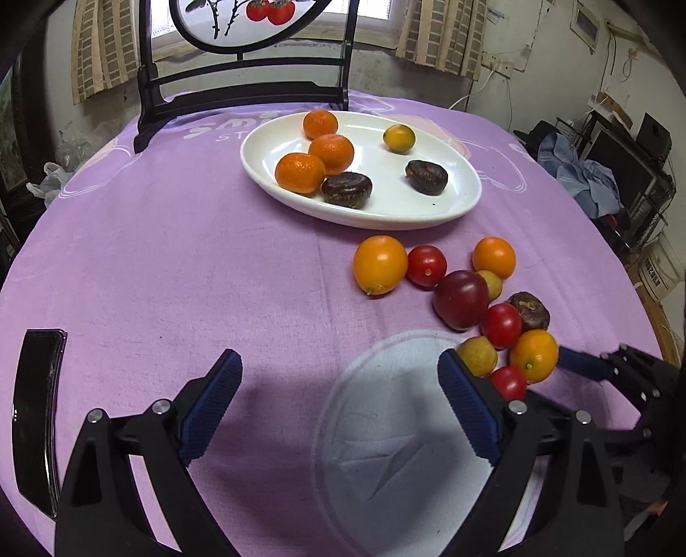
The picture puts the surface at (280,502) at a depth of 10 cm.
The surface at (268,499) is at a depth of 10 cm.
The picture puts the surface at (132,293) at a depth of 15 cm.
The distance between the lens and the surface at (202,282) is 17 cm.
